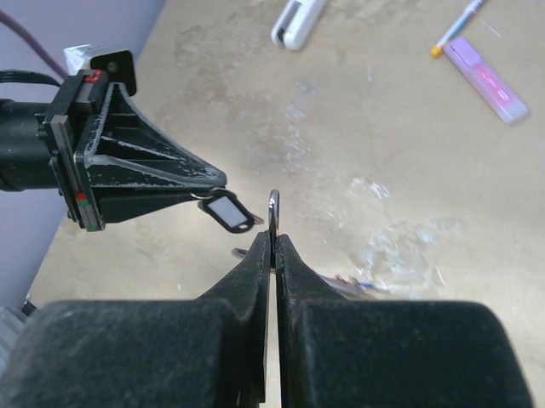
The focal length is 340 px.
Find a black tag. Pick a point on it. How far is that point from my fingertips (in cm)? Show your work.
Where the fingertips would meet: at (275, 243), depth ≈ 15.0 cm
Black tag: at (224, 207), depth ≈ 22.3 cm
Ahead = object depth - fingertip depth = 22.3 - 15.0 = 7.3 cm
Right of the fingertips ≈ -3.5 cm
Down from the fingertips ≈ -1.6 cm
Distance = √(ahead² + right² + down²) = √(7.3² + (-3.5)² + (-1.6)²) = 8.3 cm
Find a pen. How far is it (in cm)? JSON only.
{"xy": [462, 19], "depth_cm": 38.1}
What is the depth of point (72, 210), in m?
0.20
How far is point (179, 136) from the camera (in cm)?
51.8
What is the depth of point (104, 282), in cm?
50.2
